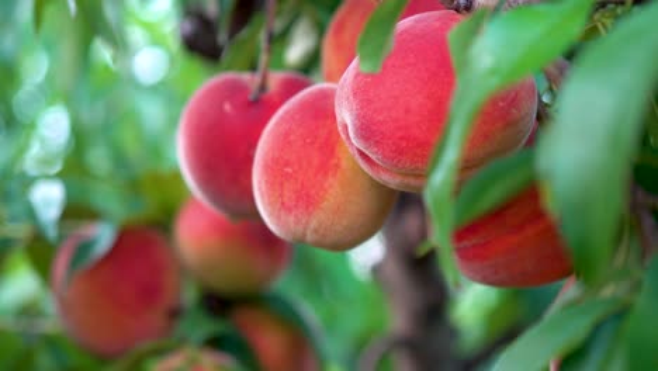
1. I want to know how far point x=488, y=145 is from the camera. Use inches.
I'd say 24in.
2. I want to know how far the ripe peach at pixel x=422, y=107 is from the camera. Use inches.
I'd say 24in.
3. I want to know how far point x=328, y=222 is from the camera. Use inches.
I'd say 28in.
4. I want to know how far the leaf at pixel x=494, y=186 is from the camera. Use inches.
I'd say 21in.
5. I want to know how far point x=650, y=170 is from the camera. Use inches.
I'd say 25in.
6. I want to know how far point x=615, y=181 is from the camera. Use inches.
I'd say 18in.
